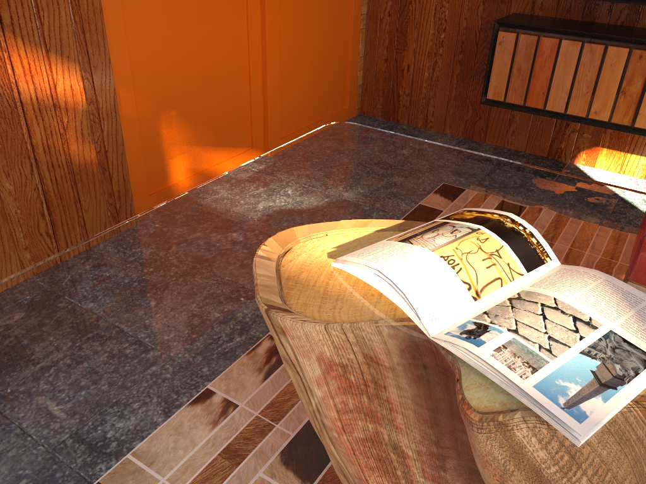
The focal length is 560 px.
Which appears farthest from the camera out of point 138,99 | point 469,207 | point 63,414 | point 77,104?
point 138,99

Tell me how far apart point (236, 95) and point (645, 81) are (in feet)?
5.75

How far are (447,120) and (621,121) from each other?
990 mm

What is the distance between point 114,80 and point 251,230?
51.9 inches

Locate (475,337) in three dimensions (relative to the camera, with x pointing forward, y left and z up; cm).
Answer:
(70, -19, -12)

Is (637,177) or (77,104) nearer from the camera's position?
(77,104)

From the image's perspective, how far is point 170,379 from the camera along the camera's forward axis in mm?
652

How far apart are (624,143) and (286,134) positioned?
1.69 m

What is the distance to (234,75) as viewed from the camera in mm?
2513

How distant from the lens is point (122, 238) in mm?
921

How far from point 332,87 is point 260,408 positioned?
9.12ft

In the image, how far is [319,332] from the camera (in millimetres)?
732

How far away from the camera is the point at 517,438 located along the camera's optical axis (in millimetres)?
594

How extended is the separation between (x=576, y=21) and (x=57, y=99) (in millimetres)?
2265

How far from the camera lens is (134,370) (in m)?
0.66

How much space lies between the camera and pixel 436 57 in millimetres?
3100

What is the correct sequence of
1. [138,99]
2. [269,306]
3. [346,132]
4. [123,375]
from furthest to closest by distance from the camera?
[138,99] > [346,132] > [269,306] > [123,375]

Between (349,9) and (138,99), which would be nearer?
(138,99)

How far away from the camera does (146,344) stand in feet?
2.31

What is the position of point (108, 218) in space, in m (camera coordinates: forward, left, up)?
(2.09, 0.80, 0.09)

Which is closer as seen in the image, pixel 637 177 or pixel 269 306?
pixel 269 306

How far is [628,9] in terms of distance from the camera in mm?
2519

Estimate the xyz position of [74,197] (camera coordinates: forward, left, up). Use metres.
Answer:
(1.94, 0.86, 0.15)
